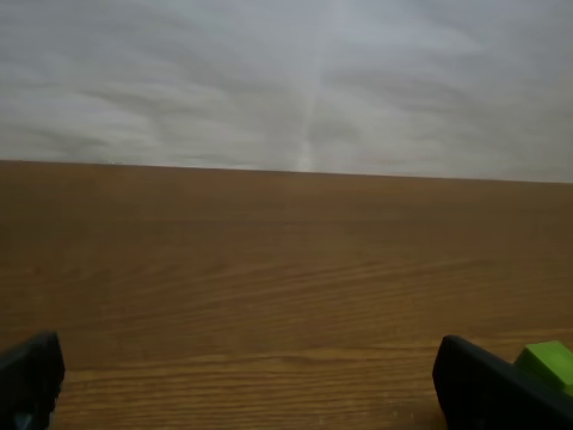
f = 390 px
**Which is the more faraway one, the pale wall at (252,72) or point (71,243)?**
The pale wall at (252,72)

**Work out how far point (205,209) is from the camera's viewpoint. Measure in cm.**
~52 cm

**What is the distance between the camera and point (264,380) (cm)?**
~30 cm

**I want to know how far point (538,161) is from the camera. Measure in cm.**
~85 cm

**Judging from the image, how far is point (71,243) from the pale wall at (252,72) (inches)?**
~14 in

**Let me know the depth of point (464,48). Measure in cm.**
~67 cm

